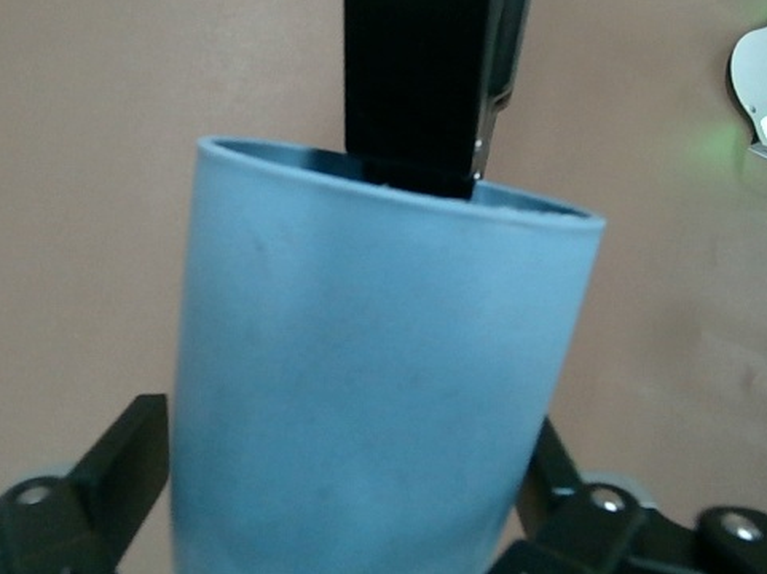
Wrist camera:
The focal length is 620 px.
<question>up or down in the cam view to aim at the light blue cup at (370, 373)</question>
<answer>To point right at the light blue cup at (370, 373), the image-frame shift for the gripper is up.</answer>
